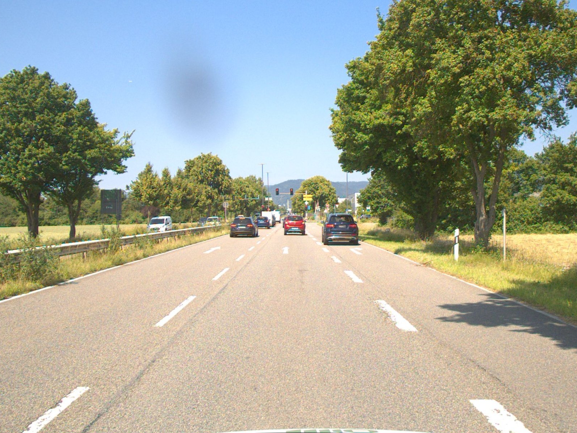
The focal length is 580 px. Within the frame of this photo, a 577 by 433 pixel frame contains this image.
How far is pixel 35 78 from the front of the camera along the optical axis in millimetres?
46041

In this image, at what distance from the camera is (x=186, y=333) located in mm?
7679

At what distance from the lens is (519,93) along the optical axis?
18467mm

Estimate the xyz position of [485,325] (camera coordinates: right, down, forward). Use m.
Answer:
(2.75, 1.45, 8.10)

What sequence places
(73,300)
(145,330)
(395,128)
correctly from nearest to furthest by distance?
1. (145,330)
2. (73,300)
3. (395,128)

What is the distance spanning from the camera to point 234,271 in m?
15.9

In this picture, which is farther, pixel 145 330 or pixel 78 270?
pixel 78 270

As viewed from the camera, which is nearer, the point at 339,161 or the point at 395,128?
the point at 395,128

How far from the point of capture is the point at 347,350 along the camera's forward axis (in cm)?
673

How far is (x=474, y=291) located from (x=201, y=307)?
224 inches

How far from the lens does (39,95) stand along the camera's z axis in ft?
149

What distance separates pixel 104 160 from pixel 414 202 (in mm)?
28452

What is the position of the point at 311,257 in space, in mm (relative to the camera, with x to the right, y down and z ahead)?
(845, 1462, 21890)

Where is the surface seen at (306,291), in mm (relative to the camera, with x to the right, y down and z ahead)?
(368, 1452, 11805)

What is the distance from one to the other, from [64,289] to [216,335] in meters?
6.11

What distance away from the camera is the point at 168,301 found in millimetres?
10713

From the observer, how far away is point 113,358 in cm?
636

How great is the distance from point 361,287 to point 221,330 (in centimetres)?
532

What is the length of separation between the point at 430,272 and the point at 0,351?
11741mm

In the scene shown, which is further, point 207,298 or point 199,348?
point 207,298

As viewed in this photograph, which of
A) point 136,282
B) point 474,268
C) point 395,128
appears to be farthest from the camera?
point 395,128

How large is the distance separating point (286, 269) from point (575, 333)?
990cm

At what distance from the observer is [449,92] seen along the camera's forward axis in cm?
1920
